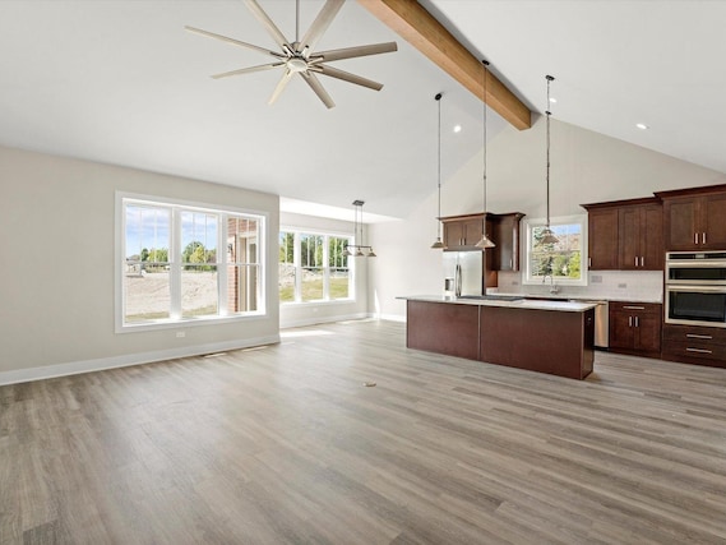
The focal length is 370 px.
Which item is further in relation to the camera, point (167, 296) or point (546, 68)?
point (167, 296)

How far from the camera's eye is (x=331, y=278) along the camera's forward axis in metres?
9.80

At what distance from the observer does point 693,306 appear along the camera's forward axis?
5029mm

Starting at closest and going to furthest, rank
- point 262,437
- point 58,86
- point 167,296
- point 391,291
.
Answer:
point 262,437, point 58,86, point 167,296, point 391,291

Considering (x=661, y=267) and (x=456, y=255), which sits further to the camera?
(x=456, y=255)

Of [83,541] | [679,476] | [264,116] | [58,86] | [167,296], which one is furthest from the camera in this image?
[167,296]

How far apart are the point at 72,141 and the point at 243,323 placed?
347 centimetres

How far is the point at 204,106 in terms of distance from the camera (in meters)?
4.53

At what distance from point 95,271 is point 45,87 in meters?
2.24

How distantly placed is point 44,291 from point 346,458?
14.6 ft

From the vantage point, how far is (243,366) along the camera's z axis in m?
5.18

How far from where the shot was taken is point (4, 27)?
10.5ft

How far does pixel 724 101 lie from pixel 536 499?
3.69m

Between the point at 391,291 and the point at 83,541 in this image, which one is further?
the point at 391,291

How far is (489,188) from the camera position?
7.86 m

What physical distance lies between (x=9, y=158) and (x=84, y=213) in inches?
35.3

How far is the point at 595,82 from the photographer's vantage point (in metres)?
3.75

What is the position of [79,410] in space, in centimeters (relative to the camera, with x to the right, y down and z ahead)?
(-267, 130, 361)

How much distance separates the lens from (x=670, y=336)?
522cm

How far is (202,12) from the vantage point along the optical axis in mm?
3408

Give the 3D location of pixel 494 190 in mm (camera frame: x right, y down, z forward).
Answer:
(2796, -1732, 7768)

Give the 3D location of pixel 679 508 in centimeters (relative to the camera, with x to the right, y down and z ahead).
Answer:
(176, 131, 199)

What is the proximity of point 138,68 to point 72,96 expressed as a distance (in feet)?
2.72
